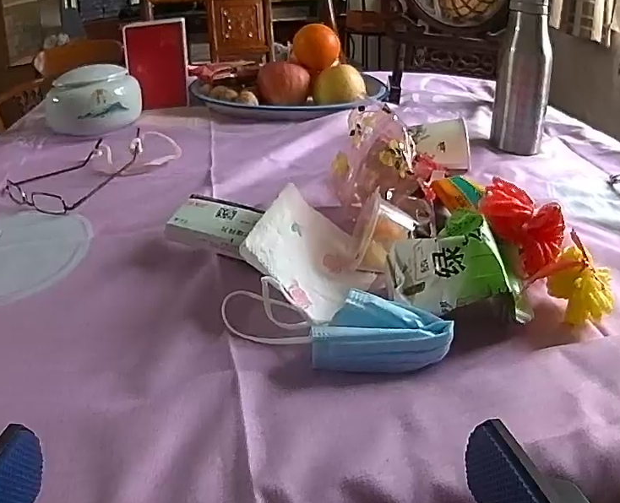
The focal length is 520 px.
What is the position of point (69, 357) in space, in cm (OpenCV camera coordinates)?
(-13.8, 6.1, 27.3)

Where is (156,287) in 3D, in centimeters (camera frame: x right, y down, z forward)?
(-10.3, 2.4, 33.8)

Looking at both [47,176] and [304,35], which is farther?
[304,35]

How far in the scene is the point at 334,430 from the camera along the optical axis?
23.4 cm

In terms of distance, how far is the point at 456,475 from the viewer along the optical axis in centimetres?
21.4

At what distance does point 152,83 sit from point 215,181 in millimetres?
370

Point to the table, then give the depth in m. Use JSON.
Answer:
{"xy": [169, 459], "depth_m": 0.216}

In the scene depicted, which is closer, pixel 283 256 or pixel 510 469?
pixel 510 469

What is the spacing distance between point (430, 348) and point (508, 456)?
171 millimetres

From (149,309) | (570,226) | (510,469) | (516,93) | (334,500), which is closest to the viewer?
(510,469)

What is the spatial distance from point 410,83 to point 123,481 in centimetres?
91.7

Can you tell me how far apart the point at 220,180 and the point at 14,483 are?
428 mm

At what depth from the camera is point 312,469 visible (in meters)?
0.21

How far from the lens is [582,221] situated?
17.81 inches

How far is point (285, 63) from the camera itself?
72.9cm

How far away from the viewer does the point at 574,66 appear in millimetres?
1679

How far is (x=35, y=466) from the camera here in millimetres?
98

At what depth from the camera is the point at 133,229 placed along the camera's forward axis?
0.41 m
